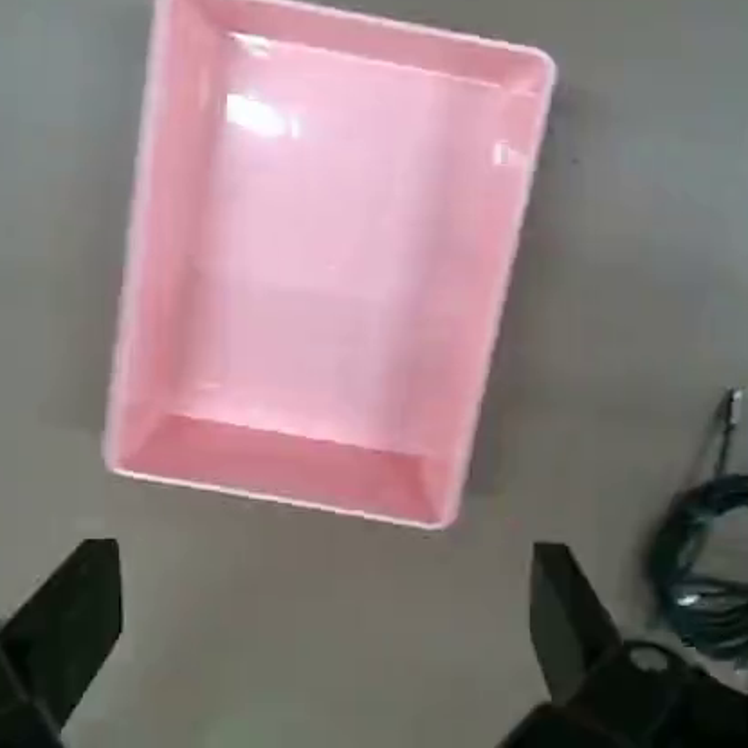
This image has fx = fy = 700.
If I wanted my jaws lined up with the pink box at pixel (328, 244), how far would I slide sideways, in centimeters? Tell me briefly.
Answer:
2.7 centimeters left, approximately.
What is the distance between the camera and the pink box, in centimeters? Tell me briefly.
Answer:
Maybe 53.1 centimeters.
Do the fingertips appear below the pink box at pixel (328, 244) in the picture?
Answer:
Yes.
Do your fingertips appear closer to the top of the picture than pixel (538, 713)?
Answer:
Yes.
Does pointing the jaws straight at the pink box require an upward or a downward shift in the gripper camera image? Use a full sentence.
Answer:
It has to go up to point at the pink box.
